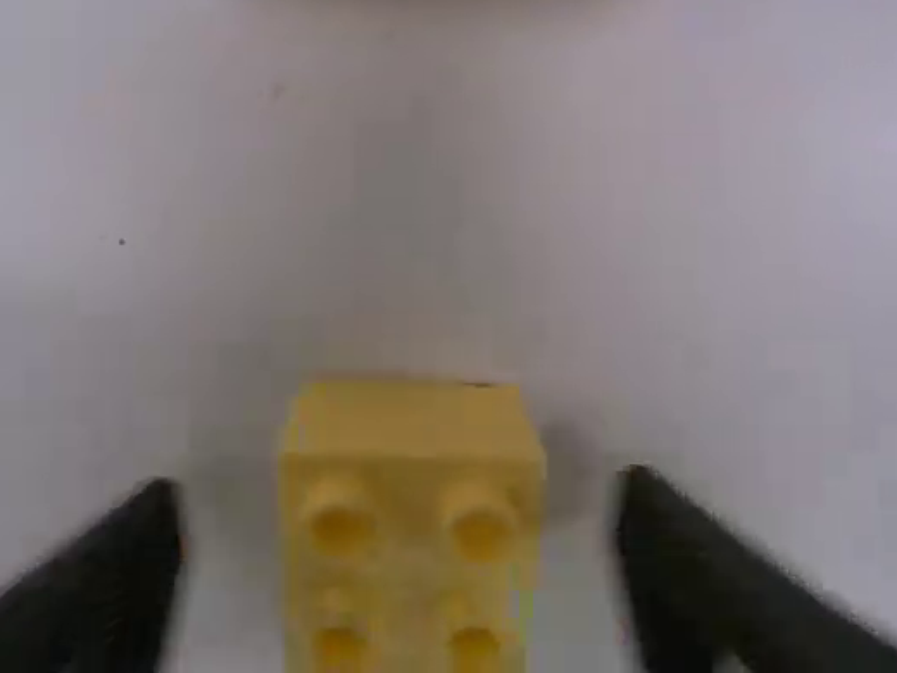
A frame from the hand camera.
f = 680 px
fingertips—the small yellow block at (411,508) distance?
1.7 centimeters
